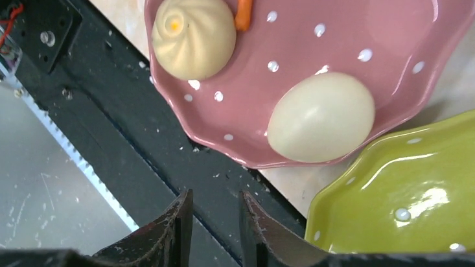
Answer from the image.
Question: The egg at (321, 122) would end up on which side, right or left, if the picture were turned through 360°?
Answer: right

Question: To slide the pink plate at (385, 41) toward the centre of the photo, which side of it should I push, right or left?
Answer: right

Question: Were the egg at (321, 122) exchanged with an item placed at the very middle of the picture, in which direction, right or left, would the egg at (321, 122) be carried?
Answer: left

